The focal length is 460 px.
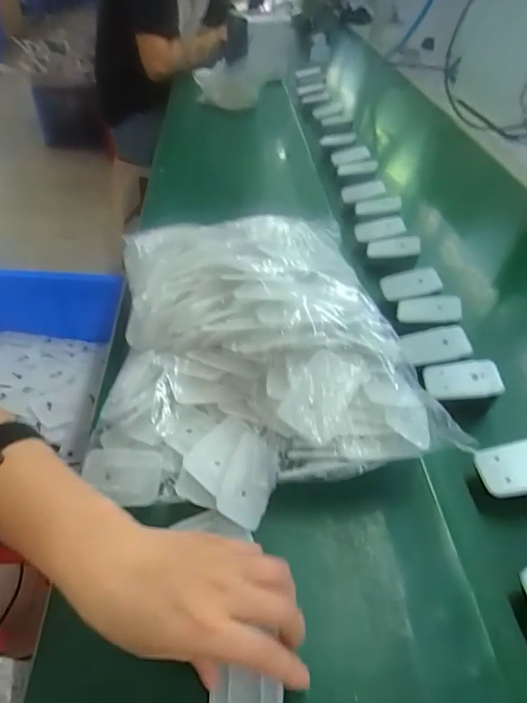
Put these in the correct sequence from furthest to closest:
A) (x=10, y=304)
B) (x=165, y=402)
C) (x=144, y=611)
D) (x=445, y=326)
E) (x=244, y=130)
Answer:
(x=244, y=130) → (x=10, y=304) → (x=445, y=326) → (x=165, y=402) → (x=144, y=611)

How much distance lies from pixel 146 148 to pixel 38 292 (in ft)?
2.52

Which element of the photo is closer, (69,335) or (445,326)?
(445,326)

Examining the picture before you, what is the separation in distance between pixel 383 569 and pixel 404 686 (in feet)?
0.23

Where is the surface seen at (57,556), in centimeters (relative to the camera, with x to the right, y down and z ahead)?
(-11.3, 11.3, 25.3)

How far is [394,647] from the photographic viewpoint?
0.30m

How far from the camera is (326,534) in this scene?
356 mm

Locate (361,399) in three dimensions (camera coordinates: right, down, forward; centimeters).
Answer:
(7.8, 3.8, 36.8)

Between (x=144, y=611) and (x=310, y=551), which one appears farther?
(x=310, y=551)

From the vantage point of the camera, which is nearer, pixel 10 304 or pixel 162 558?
pixel 162 558

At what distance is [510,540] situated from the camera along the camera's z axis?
1.210ft

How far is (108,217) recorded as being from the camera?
171.7cm

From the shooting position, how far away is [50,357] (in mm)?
752

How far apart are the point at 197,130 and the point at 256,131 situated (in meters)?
0.20

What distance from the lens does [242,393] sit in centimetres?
41.1

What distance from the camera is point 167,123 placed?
1203 mm

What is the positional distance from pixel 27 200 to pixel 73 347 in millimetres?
1424

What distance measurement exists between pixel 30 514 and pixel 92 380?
43.7cm

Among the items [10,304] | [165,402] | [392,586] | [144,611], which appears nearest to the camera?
[144,611]

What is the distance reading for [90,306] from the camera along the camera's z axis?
0.77 metres

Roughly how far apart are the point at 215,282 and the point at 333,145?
54.4cm

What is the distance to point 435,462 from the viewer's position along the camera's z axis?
38.0 centimetres

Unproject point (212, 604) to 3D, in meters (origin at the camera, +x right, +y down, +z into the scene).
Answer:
(-0.028, 0.139, 0.253)
